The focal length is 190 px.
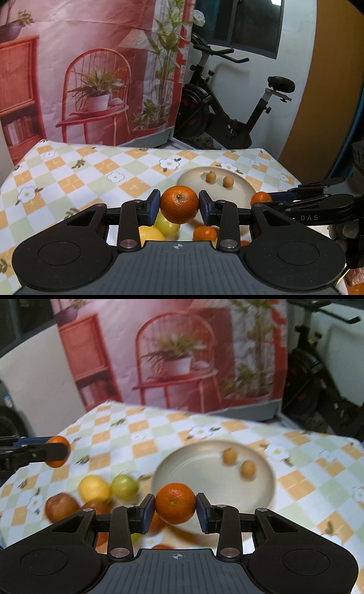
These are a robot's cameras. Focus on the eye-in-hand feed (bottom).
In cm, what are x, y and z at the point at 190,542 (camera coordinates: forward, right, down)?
(22.7, 1.2, 12.9)

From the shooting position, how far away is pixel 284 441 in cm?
36.7

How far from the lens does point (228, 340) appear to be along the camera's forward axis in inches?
33.70

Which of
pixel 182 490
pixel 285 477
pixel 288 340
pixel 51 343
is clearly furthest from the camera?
pixel 288 340

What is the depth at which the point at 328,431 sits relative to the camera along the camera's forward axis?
101.7 cm

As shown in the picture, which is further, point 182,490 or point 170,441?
point 170,441

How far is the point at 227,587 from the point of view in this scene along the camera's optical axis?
0.039 metres

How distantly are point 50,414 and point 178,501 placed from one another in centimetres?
138.1

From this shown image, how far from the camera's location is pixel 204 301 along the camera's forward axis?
704mm

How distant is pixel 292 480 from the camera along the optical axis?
281 mm

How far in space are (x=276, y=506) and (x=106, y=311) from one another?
932 mm

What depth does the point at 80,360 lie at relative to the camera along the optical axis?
2.383 feet

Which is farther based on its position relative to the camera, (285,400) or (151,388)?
(285,400)

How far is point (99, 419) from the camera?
1.885ft

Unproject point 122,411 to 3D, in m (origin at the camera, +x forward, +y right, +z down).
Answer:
(0.597, -0.199, -0.118)

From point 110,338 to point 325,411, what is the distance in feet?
4.149

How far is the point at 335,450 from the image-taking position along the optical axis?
1.044ft

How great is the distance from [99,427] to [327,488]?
1.949 feet

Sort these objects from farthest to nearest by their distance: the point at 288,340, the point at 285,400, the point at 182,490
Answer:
the point at 285,400, the point at 288,340, the point at 182,490

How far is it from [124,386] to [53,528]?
90.4 cm

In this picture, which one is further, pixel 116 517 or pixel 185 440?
pixel 185 440

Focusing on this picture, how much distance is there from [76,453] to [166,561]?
18.58 inches

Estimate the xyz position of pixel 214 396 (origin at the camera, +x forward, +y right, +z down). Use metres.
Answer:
(1.028, 0.186, -0.284)
